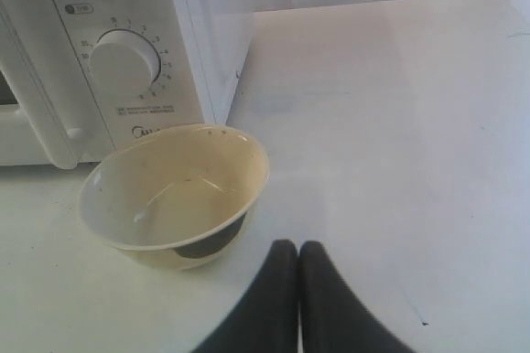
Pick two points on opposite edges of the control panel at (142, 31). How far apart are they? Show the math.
Physical span ≈ 7.6 cm
Opposite edges: (77, 53), (178, 20)
Apparent span = √((178 − 77)² + (53 − 20)²) = 106 px
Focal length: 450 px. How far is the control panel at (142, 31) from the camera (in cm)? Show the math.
Distance = focal length × physical span / apparent span = 450 × 7.6 / 106 = 32.3 cm
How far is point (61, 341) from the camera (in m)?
0.27
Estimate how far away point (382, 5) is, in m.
0.68
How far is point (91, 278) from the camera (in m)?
0.31
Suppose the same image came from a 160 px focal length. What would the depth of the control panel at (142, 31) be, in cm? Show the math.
Distance = focal length × physical span / apparent span = 160 × 7.6 / 106 = 11.5 cm
